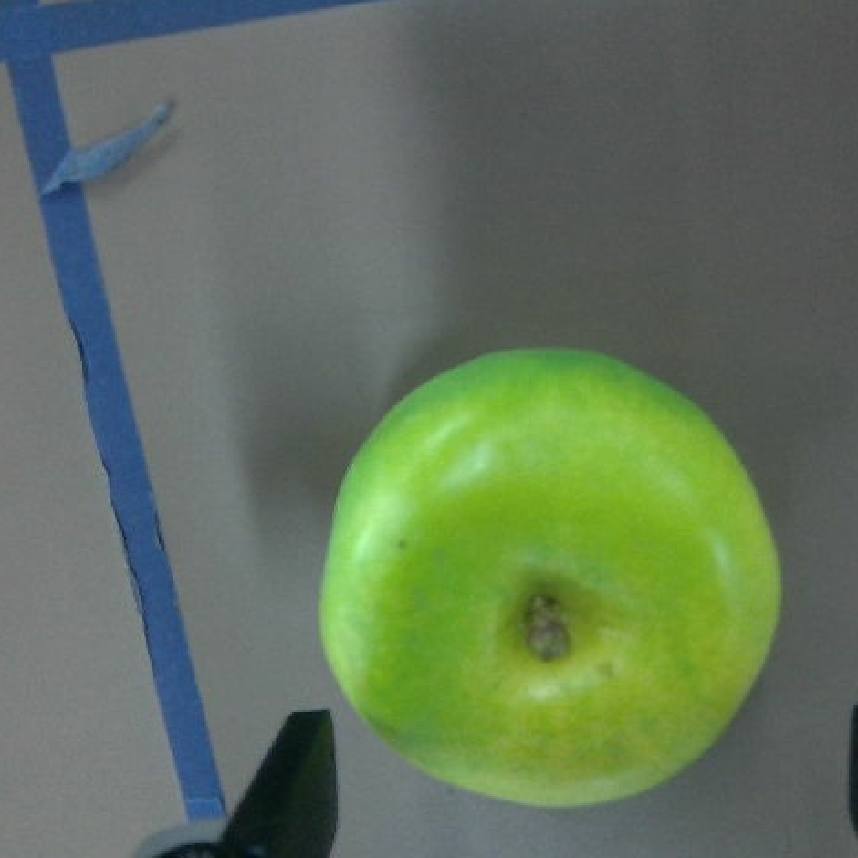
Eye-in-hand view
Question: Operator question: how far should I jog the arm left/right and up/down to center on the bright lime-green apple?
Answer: 0.007 metres to the left; 0.033 metres up

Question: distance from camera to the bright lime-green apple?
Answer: ~0.147 metres

